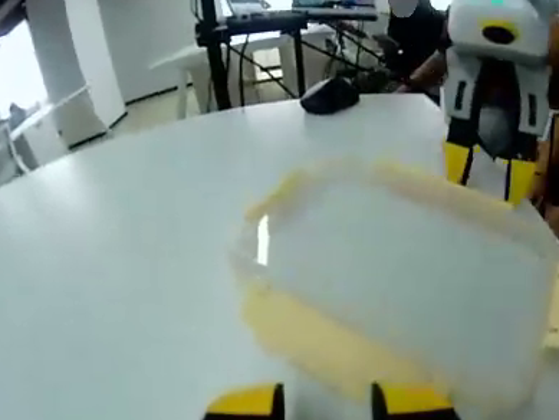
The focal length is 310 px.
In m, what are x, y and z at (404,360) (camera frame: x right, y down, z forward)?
(0.061, 0.075, 0.129)

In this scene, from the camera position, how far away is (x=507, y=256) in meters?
0.164

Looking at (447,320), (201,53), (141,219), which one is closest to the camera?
(447,320)

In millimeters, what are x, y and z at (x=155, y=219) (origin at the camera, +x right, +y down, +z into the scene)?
(-116, 6, 266)

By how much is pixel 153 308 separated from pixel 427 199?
221mm

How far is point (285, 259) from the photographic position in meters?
0.200

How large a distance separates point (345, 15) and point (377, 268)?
446mm

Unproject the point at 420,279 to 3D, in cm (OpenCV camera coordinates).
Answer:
(8.6, 4.2, 16.7)

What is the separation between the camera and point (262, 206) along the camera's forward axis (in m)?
0.249

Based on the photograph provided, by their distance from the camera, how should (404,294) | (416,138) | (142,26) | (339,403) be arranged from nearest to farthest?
(339,403)
(404,294)
(416,138)
(142,26)

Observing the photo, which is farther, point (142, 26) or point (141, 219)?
point (142, 26)

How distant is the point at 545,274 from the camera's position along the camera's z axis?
0.144 m

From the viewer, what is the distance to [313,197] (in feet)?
0.817

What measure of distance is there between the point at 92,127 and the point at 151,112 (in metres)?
0.834

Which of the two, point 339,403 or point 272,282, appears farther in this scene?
point 272,282

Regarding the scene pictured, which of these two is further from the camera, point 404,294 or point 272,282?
point 272,282

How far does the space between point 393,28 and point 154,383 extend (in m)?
1.791

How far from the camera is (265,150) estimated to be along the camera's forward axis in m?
0.333

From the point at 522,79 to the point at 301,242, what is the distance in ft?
0.707

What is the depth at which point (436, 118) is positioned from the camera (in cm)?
35.3

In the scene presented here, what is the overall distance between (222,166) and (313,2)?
118.4cm

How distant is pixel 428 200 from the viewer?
8.65 inches

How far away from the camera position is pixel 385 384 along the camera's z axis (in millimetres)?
95
